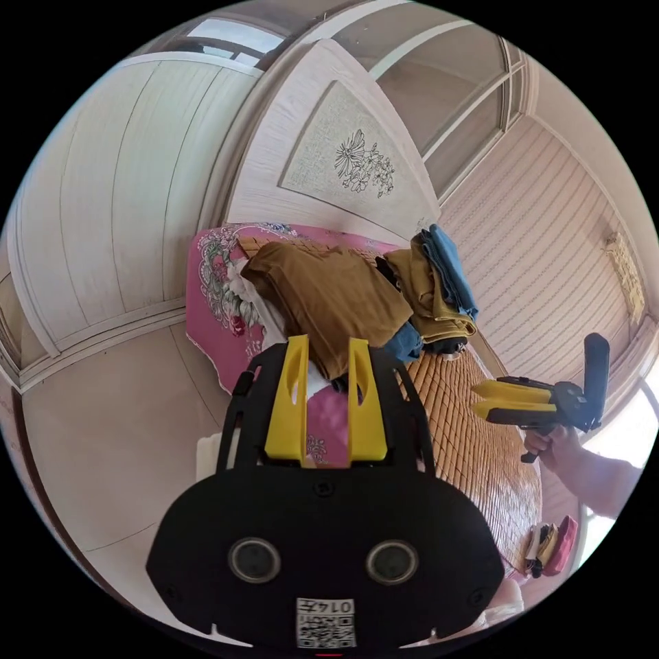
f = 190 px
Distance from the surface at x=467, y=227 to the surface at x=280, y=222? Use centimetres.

About 222.8 cm.

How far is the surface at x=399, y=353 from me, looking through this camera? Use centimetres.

About 41.4 cm.

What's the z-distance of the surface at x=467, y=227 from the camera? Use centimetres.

About 170.6 cm.

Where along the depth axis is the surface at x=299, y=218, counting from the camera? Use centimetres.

About 64.6 cm.

